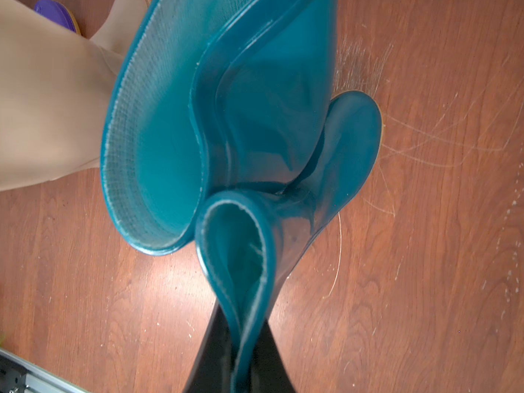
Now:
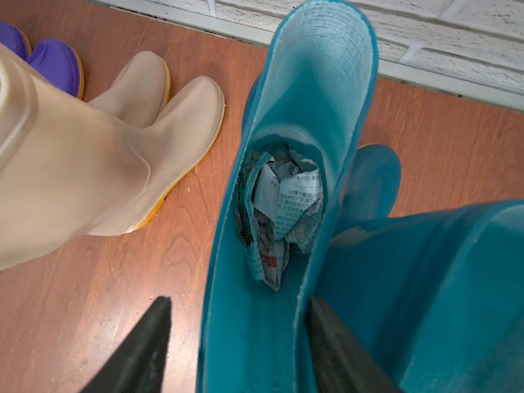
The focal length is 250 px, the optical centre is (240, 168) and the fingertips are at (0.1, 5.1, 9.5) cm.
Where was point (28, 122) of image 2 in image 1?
out of view
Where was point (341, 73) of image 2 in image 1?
out of view
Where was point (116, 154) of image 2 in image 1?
[94, 73]
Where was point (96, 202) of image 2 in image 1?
[86, 121]
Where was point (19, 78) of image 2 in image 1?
out of view
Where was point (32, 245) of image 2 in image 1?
[39, 163]
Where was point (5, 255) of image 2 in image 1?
[18, 170]
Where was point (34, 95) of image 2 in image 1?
out of view
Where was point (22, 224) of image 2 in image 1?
[17, 132]
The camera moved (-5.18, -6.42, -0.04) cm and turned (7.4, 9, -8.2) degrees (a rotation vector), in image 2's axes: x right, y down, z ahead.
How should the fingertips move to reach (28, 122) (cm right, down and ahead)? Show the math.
In image 1: out of view, so can't triangulate
Estimated depth: about 12.5 cm
Right of the camera = (x - centre x) * depth / focal length = (28 - 240) * 12.5 / 250 = -10.6 cm
Down from the camera = (y - centre y) * depth / focal length = (122 - 168) * 12.5 / 250 = -2.3 cm
From the fingertips = (right, down, depth) - fingertips = (-10.6, -2.3, 12.5) - (0.1, 5.1, 9.5) = (-10.7, -7.4, 3.0) cm
Is that point where the fingertips would close? no
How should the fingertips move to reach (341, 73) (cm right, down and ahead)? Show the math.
In image 1: out of view, so can't triangulate
Estimated depth: about 10.7 cm
Right of the camera: about 4.3 cm
Down from the camera: about -3.8 cm
From the fingertips = (right, down, depth) - fingertips = (4.3, -3.8, 10.7) - (0.1, 5.1, 9.5) = (4.2, -8.9, 1.2) cm
Is that point where the fingertips would close? no
